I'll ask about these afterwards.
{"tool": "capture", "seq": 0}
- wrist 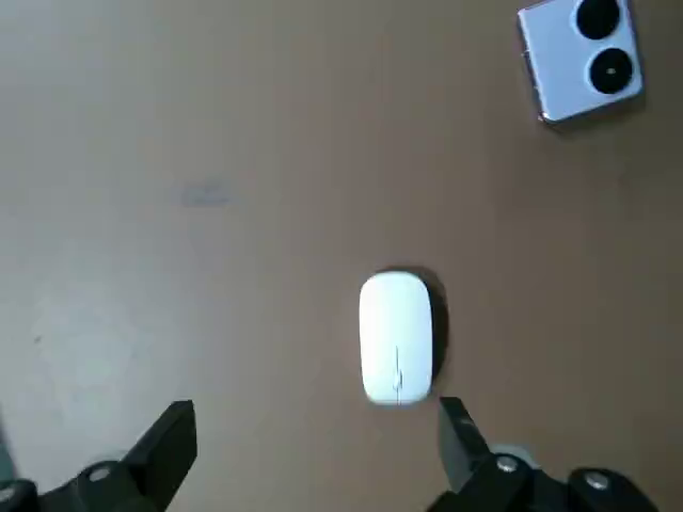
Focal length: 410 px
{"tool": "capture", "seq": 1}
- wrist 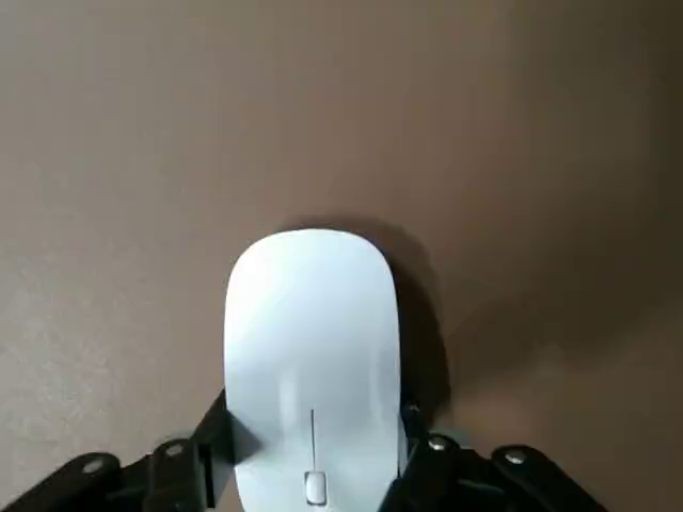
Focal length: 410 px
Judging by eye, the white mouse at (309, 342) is 5.2 inches from the camera.
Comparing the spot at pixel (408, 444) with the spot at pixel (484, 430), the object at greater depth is the spot at pixel (484, 430).
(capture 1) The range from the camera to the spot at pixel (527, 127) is 5.7 inches.
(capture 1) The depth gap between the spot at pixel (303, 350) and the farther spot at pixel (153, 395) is 0.9 inches.
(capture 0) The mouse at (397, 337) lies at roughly 13.0 inches from the camera.
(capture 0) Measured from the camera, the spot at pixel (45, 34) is 12.7 inches away.
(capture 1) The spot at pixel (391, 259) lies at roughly 5.9 inches from the camera.
